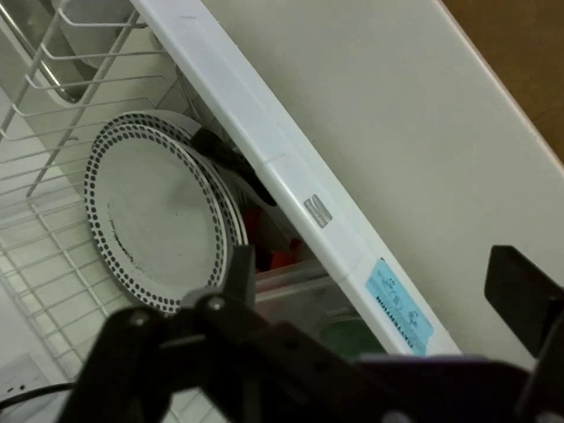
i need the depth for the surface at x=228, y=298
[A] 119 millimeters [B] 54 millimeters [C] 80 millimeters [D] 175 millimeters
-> [A]
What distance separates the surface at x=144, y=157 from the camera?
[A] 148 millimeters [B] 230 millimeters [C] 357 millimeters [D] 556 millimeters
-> [D]
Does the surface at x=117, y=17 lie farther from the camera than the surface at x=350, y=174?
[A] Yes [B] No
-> [A]
